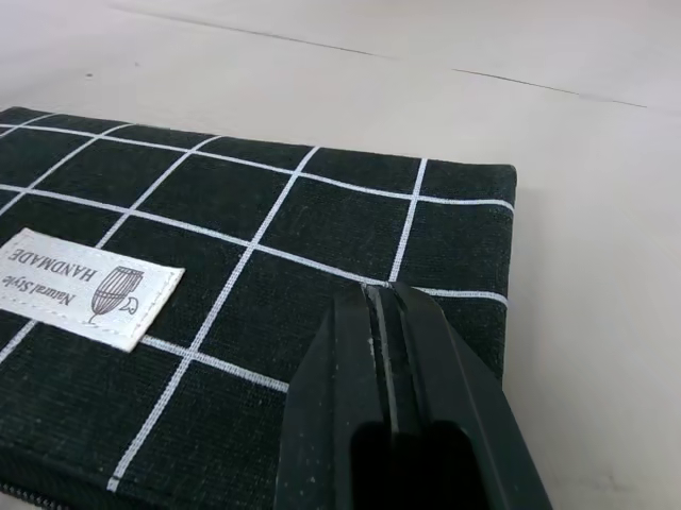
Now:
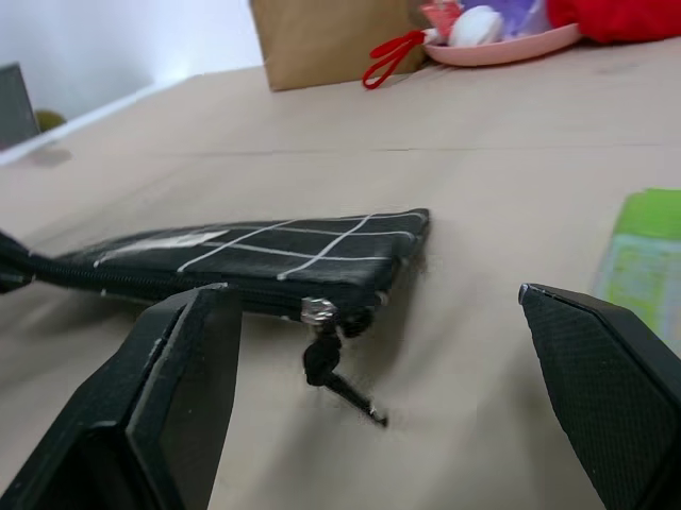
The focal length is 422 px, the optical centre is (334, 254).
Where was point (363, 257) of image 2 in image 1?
moved
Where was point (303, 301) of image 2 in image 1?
moved
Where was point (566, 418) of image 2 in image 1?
on the gripper
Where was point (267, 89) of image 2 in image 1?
out of view
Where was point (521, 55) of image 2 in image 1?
out of view
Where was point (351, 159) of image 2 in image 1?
[417, 91]
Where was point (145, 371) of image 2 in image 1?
on the gripper
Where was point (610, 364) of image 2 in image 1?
on the gripper
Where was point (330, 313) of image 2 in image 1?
moved
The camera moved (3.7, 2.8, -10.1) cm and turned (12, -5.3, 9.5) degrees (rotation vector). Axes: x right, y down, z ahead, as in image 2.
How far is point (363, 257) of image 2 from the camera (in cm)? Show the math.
Match in image 1: it moved, so can't triangulate
Estimated depth ≈ 13.0 cm
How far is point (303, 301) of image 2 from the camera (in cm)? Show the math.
Match in image 1: it moved, so can't triangulate
Estimated depth ≈ 11.4 cm
